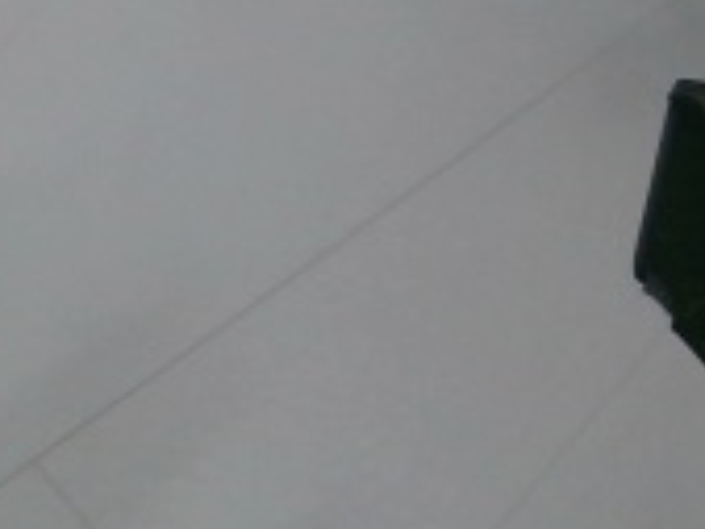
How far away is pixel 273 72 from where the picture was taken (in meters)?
0.342

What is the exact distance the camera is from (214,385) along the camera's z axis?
0.832 feet

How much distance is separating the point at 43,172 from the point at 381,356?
4.79 inches

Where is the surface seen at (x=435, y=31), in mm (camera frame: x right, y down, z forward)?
(34, -100, 390)

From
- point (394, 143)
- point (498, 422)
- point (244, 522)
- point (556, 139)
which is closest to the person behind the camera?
point (244, 522)

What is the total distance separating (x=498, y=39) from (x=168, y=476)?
25.0 centimetres

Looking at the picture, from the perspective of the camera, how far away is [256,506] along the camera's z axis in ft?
0.775

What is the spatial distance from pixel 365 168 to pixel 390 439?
105 millimetres

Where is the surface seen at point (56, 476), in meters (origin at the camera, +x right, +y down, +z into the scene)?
(-0.075, 0.054, 0.223)

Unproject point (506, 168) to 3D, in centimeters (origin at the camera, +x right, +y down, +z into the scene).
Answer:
(5.6, -3.6, 34.7)

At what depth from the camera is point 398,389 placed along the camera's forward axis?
27.2 cm

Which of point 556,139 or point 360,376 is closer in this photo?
point 360,376

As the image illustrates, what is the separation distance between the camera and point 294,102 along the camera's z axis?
33.5 cm

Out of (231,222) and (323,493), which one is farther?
(231,222)

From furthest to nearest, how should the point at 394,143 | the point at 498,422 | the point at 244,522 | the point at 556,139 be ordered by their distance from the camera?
the point at 556,139 → the point at 394,143 → the point at 498,422 → the point at 244,522

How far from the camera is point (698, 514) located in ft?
0.908

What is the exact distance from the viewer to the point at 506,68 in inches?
15.23

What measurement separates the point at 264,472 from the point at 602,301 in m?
0.138

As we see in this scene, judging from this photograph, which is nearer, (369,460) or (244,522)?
(244,522)

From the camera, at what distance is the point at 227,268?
0.918ft

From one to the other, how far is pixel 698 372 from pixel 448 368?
0.087m

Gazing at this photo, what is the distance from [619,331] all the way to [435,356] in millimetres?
69

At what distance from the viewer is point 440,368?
0.281 m
